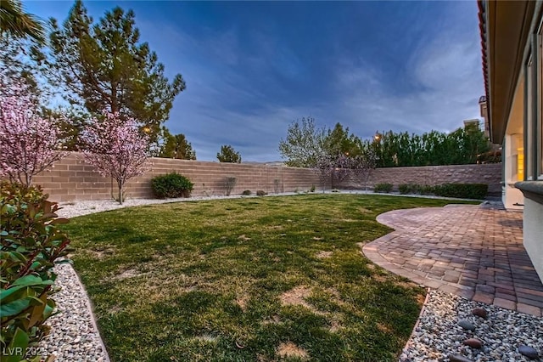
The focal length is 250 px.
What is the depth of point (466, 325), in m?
1.837
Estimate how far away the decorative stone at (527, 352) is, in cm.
154.7
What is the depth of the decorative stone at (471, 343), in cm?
163.0
